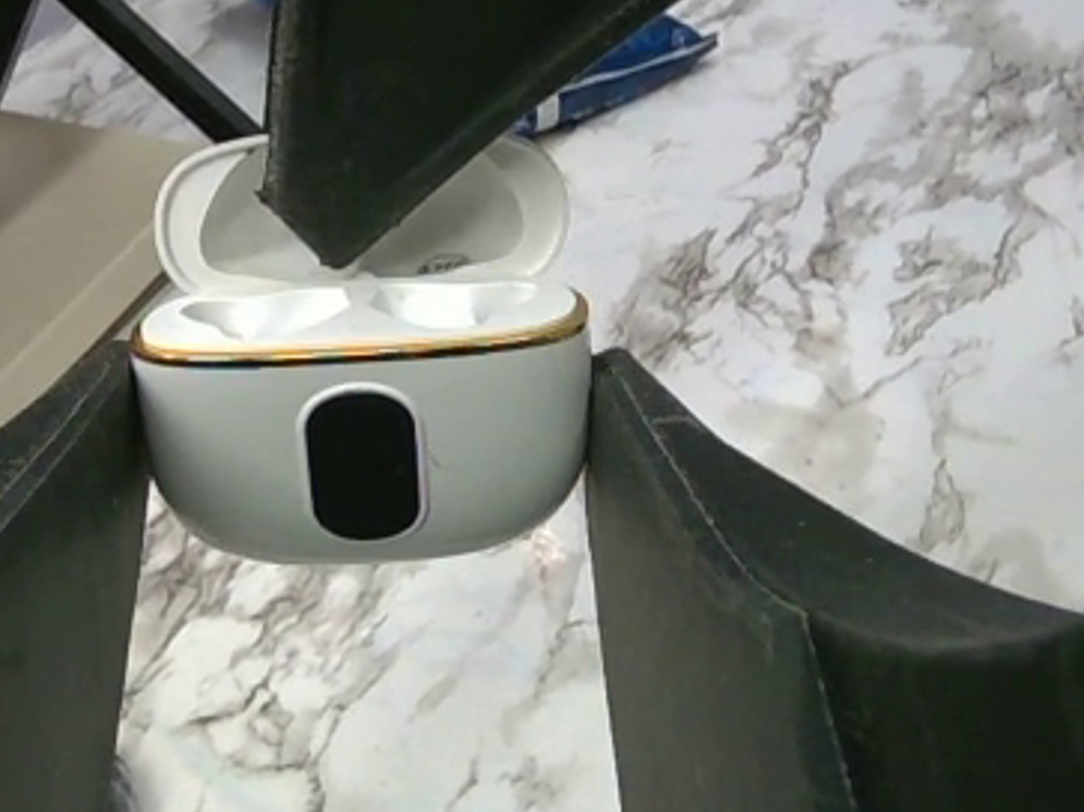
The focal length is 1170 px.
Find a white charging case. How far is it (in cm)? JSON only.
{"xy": [365, 428], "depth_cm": 12.7}
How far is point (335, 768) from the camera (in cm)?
35.3
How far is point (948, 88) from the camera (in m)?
0.553
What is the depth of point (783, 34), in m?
0.618
